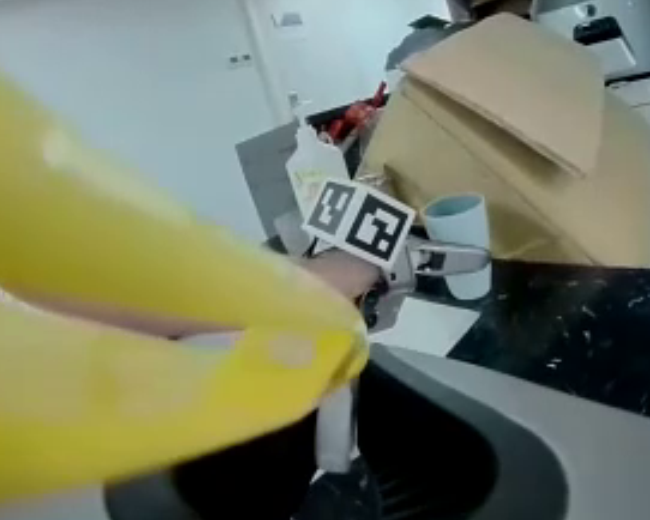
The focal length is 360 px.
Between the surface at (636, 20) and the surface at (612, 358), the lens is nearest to the surface at (612, 358).
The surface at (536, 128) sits 360 mm from the camera.
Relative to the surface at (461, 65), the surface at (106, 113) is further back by 1637 mm.
